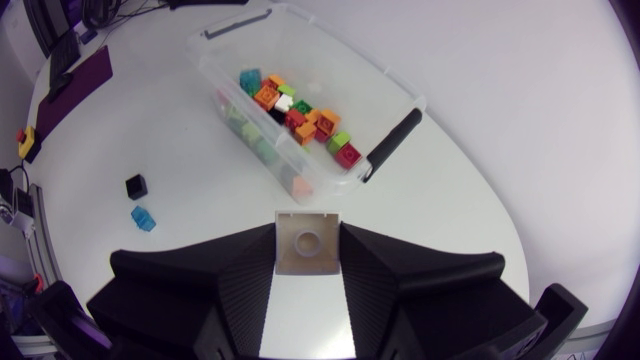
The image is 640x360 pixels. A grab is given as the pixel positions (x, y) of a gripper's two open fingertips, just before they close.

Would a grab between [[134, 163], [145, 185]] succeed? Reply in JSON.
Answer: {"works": false, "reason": "finger_hits_object"}

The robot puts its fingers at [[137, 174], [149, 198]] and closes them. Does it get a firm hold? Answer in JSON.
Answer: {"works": true}

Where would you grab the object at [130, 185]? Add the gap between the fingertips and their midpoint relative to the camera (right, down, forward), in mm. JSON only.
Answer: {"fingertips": [[122, 196], [155, 178]], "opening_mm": 75, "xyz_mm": [-291, 32, 302]}

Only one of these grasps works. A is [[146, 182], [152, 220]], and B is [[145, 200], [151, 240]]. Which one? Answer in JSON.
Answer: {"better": "B", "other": "finger_hits_object"}

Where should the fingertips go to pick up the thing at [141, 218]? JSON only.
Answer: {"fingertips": [[137, 229], [154, 211]]}

